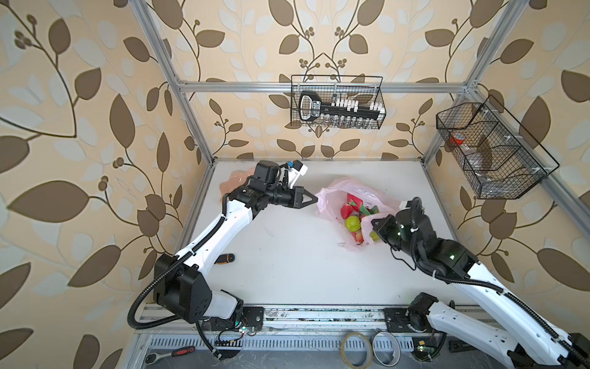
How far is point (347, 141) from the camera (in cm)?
117.0
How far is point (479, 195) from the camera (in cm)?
68.1
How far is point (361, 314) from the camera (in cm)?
77.1
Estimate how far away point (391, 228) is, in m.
0.625
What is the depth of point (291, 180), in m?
0.691
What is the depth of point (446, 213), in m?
1.068
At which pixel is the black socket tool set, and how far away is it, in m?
(363, 116), 0.866 m
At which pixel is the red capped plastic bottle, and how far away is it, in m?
(455, 136), 0.887 m
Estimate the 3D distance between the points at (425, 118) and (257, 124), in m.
0.789
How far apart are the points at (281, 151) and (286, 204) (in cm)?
59.8
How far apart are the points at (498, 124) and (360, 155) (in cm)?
59.0
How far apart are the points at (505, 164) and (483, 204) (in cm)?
20.5
